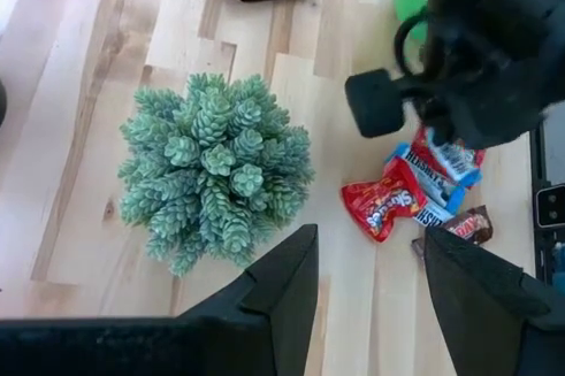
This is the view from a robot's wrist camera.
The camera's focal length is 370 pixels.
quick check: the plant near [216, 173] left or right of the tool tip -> left
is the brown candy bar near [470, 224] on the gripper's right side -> yes
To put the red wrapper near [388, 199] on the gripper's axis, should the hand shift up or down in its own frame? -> down
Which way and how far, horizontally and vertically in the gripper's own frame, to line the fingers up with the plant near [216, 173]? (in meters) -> left by 0.090 meters / down by 0.025 meters
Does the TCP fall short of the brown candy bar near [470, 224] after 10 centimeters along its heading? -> yes
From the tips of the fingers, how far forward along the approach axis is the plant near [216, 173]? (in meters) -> roughly 0.130 meters
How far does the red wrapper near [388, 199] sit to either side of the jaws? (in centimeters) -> right by 3.8 centimeters
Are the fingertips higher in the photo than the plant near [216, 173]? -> no
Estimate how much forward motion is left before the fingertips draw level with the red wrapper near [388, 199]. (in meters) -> roughly 0.251 meters
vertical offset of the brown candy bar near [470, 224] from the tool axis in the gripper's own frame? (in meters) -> down by 0.125 meters
